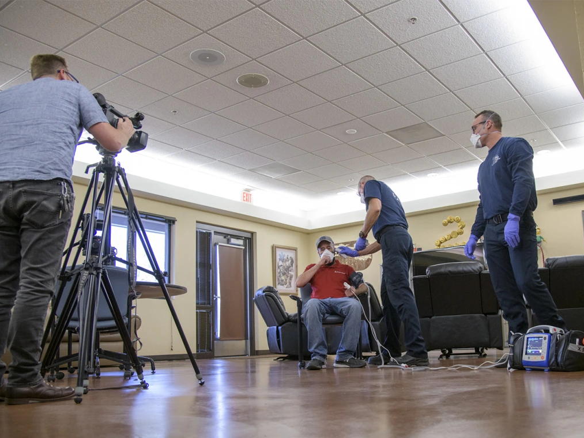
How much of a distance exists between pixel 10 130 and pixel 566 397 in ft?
6.86

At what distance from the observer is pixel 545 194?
856cm

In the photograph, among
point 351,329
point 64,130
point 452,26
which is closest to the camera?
point 64,130

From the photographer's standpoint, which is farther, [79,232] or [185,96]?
[79,232]

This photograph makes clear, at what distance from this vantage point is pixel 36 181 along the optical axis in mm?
1890

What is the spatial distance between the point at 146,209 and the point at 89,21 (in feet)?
13.2

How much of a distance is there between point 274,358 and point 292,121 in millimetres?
2887

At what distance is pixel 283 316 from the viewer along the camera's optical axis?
5378mm

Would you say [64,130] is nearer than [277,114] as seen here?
Yes

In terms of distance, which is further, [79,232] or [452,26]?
[79,232]

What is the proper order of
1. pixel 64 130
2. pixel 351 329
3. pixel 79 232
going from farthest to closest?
pixel 79 232 → pixel 351 329 → pixel 64 130

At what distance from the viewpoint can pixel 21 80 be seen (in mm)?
5203

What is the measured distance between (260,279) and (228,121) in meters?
4.10

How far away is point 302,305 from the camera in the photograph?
14.7 feet

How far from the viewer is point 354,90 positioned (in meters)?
5.71

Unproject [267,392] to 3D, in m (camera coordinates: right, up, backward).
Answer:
(-0.10, -0.69, -2.11)

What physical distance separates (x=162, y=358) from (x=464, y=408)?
698 centimetres

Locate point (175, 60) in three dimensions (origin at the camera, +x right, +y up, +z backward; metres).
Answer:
(-1.09, 1.49, -4.93)

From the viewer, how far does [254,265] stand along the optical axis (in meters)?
9.78

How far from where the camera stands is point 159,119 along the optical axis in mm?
6268

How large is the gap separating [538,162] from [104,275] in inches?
306

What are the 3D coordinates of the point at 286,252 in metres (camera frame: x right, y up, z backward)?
(-0.12, -0.66, -10.52)

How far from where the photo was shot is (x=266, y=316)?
553 cm
